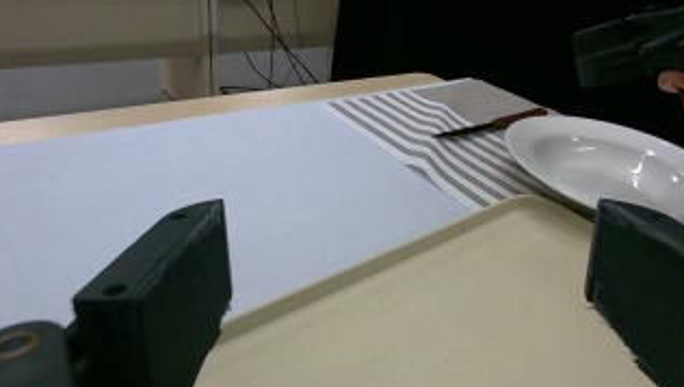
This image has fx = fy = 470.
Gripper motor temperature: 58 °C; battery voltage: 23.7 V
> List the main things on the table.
Tray, white dish, knife, striped cloth, white sheet
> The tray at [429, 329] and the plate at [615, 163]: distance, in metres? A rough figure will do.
around 0.32 m
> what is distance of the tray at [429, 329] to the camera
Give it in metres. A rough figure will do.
around 0.28 m
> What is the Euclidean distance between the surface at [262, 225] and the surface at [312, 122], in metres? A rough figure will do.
around 0.20 m
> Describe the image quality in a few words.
Slightly soft and low-resolution
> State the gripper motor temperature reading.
The gripper motor temperature is 58 °C.
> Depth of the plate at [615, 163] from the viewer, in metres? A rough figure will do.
around 0.47 m
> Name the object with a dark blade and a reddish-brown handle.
A knife
